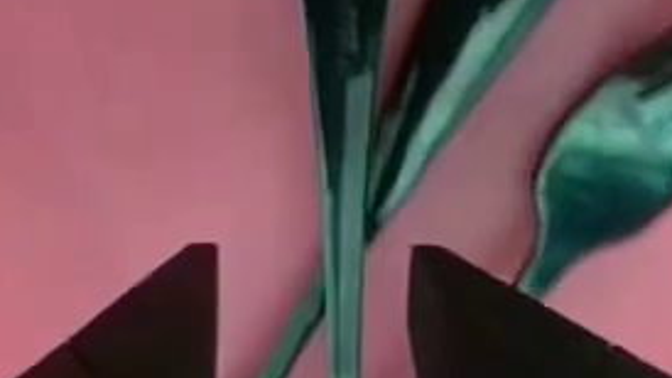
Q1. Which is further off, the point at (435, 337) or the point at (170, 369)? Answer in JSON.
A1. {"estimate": "point at (435, 337)"}

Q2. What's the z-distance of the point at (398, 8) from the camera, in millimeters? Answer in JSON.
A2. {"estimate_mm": 101}

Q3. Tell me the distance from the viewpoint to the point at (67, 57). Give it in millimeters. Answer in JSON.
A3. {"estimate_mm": 99}

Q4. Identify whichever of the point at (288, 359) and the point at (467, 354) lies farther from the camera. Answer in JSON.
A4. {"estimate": "point at (288, 359)"}

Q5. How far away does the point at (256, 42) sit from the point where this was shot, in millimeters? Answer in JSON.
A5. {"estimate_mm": 101}

